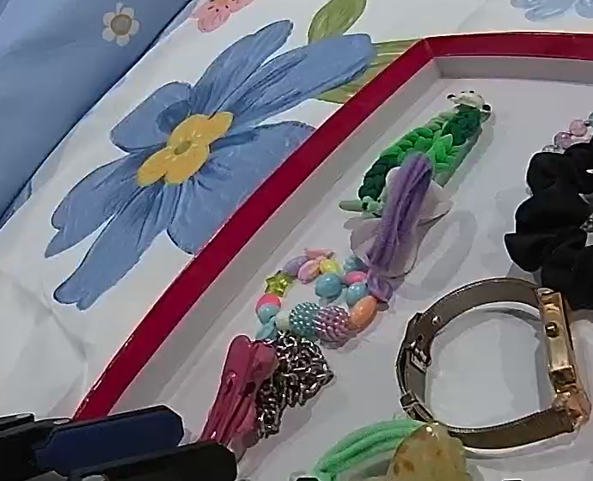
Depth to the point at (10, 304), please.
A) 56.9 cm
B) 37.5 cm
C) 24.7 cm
B) 37.5 cm
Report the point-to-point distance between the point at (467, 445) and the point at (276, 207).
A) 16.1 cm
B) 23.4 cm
A) 16.1 cm
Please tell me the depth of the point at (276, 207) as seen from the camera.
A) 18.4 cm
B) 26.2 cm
B) 26.2 cm
